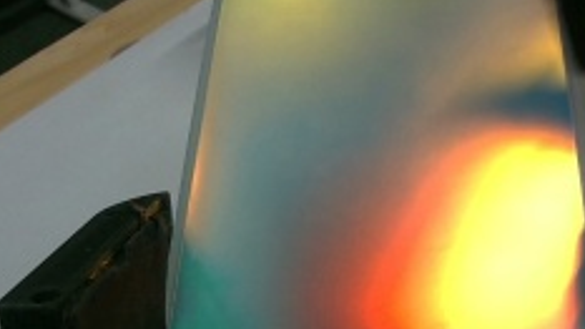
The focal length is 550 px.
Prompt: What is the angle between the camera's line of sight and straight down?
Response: 46°.

